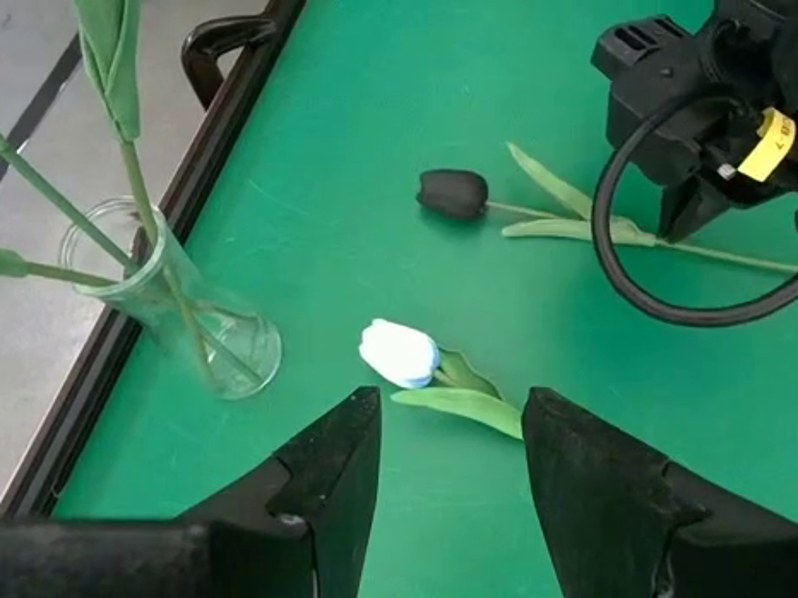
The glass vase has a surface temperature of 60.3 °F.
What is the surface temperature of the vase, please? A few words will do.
60.3 °F
need width of the black tulip at (452, 194)
I need it in m.
I'd say 0.047 m.
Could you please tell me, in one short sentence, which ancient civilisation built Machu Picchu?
Machu Picchu was built by the Inca.
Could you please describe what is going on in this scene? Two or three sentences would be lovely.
Two artificial-looking tulips, one white and one black, lie on a green tabletop next to a clear glass vase holding green stems. The dark jaws of a gripper reach in from the bottom edge, on either side of the white tulip. Another piece of black robotic equipment with a cable and a yellow label is at the upper right.
What's the distance from my viewpoint to the black tulip at (452, 194) (m)?
The depth is 0.375 m.
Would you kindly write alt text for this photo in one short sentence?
A robot gripper hovers near tulips and a glass vase on a green table.
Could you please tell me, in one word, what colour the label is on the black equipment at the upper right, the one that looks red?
Yellow
